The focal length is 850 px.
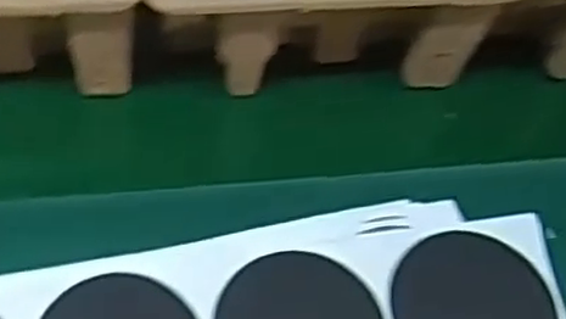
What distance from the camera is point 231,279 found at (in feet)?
1.595

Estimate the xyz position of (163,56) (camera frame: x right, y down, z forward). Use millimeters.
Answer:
(-86, -74, 605)

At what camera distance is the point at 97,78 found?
0.549m

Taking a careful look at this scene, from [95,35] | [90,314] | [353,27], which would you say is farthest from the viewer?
[353,27]

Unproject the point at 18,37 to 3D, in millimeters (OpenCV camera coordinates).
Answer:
(-175, -81, 544)

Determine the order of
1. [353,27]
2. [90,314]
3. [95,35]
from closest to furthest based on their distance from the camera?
[90,314]
[95,35]
[353,27]

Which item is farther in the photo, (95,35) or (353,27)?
(353,27)

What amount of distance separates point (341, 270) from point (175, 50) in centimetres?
20.6

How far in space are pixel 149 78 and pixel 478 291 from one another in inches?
10.77

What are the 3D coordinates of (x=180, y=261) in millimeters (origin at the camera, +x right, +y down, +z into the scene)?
(-60, 59, 492)

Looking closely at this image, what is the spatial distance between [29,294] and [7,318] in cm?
1.8

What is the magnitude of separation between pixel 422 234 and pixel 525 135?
0.698ft

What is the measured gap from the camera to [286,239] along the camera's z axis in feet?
1.649

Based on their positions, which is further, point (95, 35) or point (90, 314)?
point (95, 35)

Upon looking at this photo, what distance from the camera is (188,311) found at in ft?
1.556

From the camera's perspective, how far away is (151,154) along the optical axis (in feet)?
2.078

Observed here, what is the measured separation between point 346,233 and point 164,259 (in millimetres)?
110

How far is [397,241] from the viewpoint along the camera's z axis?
0.512 metres

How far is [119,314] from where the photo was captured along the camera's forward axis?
1.537 feet

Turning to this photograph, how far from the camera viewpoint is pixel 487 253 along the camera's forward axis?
51.5cm

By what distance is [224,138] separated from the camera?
0.623 meters

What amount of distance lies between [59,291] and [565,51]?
37.6cm
